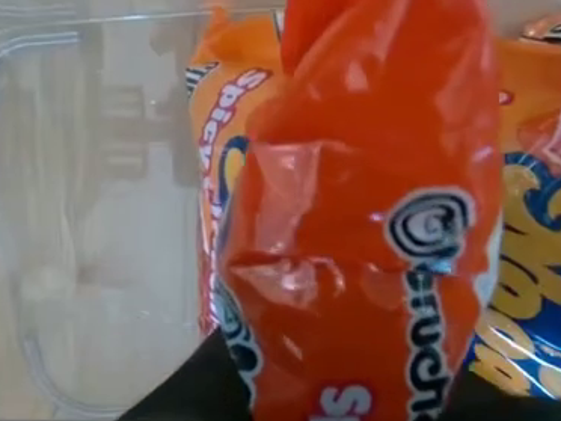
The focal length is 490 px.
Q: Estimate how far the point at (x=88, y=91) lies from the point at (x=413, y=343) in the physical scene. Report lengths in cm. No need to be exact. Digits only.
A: 12
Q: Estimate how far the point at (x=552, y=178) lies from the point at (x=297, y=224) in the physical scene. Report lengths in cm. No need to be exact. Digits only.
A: 6
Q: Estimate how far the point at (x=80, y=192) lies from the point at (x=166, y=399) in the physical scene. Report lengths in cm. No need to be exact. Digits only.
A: 11
